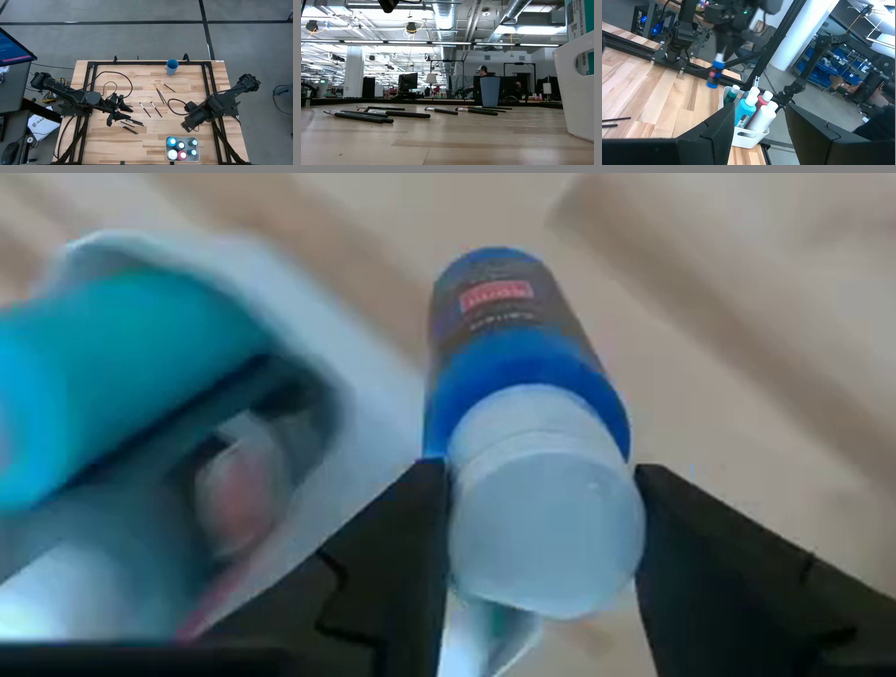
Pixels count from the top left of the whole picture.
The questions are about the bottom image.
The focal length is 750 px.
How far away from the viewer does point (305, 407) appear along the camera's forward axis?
28.3 centimetres

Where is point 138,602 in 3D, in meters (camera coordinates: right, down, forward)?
(-0.078, 0.044, 0.194)

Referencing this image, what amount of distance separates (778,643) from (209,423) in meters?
0.204

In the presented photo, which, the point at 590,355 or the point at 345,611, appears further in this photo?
the point at 590,355

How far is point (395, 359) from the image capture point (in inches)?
12.11

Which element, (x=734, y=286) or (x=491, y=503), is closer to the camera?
(x=491, y=503)

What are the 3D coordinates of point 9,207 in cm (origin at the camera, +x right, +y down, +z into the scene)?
(-18.7, -9.3, 31.7)

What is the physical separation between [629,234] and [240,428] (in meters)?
0.155

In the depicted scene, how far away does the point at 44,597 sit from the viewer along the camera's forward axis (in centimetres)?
17.4

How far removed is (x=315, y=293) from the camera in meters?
0.303

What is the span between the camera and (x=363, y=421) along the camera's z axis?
0.321 meters

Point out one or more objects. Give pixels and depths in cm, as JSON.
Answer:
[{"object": "blue paint bottle", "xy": [512, 419], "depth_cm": 10.5}]

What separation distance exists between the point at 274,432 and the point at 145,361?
0.177 feet

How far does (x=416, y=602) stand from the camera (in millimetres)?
77

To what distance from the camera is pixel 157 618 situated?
199mm

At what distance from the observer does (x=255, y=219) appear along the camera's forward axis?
0.297m

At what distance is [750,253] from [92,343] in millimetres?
219
